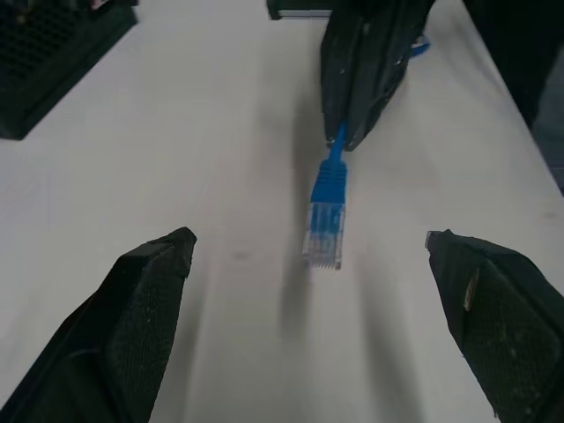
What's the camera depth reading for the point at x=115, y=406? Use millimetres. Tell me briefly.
60 mm from the camera.
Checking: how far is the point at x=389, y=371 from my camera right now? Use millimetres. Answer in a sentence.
The depth is 136 mm.
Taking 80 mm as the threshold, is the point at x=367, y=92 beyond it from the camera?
yes
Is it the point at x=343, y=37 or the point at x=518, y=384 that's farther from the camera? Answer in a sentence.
I think the point at x=343, y=37.
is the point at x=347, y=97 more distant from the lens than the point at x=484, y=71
no
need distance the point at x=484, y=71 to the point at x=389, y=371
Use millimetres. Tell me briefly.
roughly 232 mm
